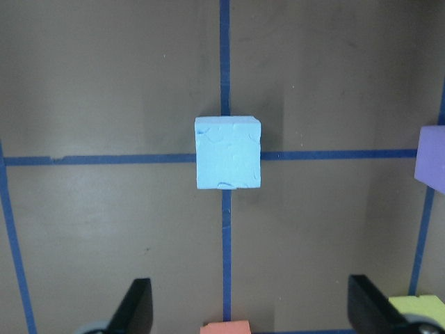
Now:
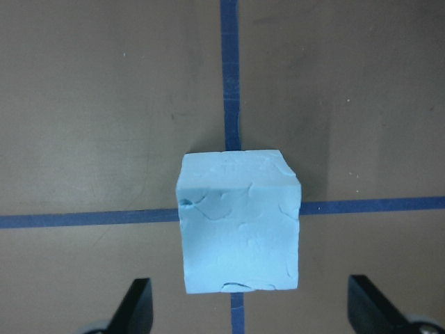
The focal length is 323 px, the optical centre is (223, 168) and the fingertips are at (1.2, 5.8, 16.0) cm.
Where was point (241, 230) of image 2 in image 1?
[229, 149]
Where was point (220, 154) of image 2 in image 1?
[217, 116]
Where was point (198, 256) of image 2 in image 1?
[205, 164]
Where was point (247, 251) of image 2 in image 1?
[232, 162]
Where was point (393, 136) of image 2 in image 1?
[320, 110]
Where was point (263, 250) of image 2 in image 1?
[240, 162]
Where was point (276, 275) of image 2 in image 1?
[248, 178]
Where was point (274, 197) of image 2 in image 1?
[247, 129]
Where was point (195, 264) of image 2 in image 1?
[203, 169]
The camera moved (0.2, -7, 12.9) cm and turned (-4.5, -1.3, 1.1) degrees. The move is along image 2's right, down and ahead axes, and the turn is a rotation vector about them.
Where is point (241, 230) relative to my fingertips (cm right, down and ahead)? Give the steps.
In image 1: (229, 149)
Lens distortion: small
Without the rotation = (229, 149) rotated by (4.5, 1.3, -1.1) degrees = (236, 123)
Shift in y = 123 − 230 = -107 px
Pixels from centre = 123 − 168 = -45 px
Depth = (focal length × move down − pixels from centre × move ahead) / shift = (323 × (-7) − (-45) × 12.9) / (-107) = (-2261 − (-580.5)) / (-107) = -1680.5 / (-107) = 15.7 cm
Right of the camera = (x − centre x) × depth / focal length = (241 − 223) × 15.7 / 323 = 0.9 cm
Down from the camera = (y − centre y) × depth / focal length = (230 − 168) × 15.7 / 323 = 3.0 cm
From the fingertips = (right, down, depth) − fingertips = (0.9, 3.0, 15.7) − (1.2, 5.8, 16.0) = (-0.3, -2.8, -0.3) cm
Between the fingers? no
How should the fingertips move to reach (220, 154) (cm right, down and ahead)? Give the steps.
In image 1: (217, 116)
Lens distortion: small
Without the rotation = (217, 116) rotated by (4.5, 1.3, -1.1) degrees = (223, 90)
Shift in y = 90 − 154 = -64 px
Pixels from centre = 90 − 168 = -78 px
Depth = (focal length × move down − pixels from centre × move ahead) / shift = (323 × (-7) − (-78) × 12.9) / (-64) = (-2261 − (-1006.2)) / (-64) = -1254.8 / (-64) = 19.6 cm
Right of the camera = (x − centre x) × depth / focal length = (220 − 223) × 19.6 / 323 = -0.2 cm
Down from the camera = (y − centre y) × depth / focal length = (154 − 168) × 19.6 / 323 = -0.8 cm
From the fingertips = (right, down, depth) − fingertips = (-0.2, -0.8, 19.6) − (1.2, 5.8, 16.0) = (-1.4, -6.6, 3.6) cm
Between the fingers? no
